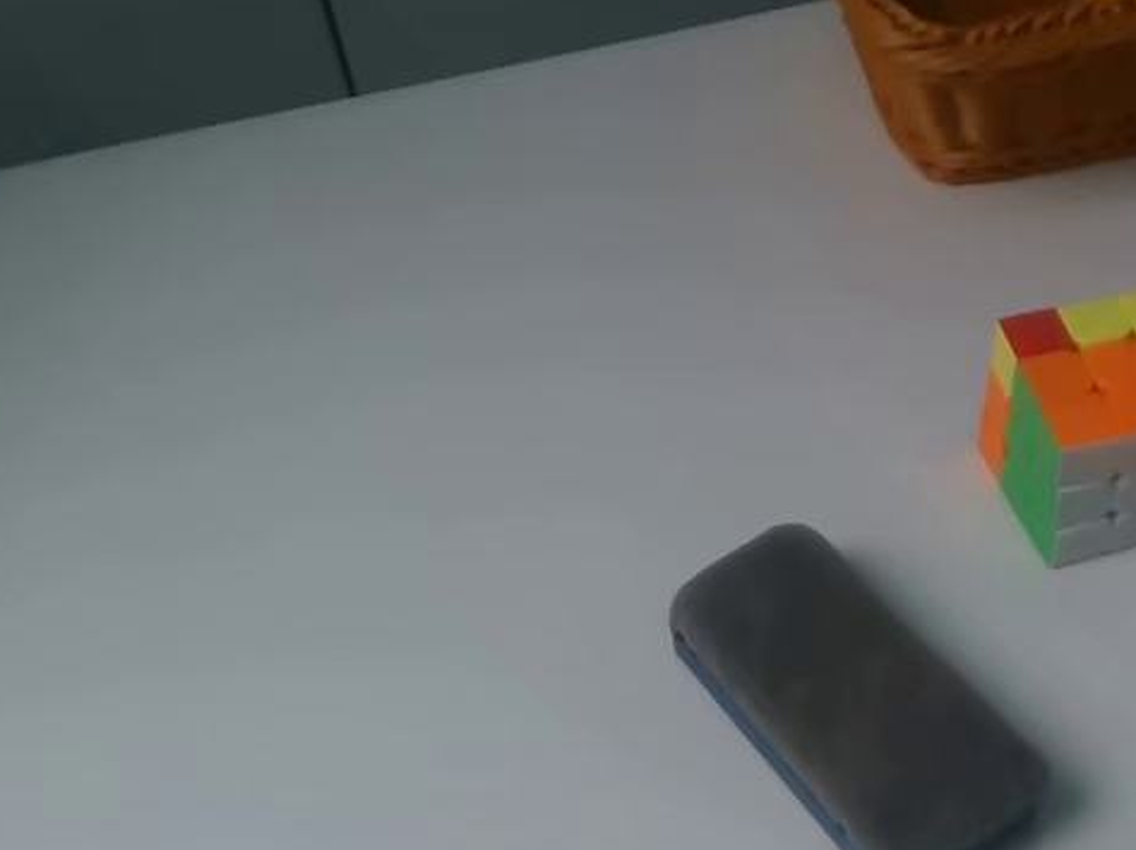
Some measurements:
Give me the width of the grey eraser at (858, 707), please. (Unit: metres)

0.056 m.

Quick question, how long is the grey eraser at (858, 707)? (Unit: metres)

0.113 m.

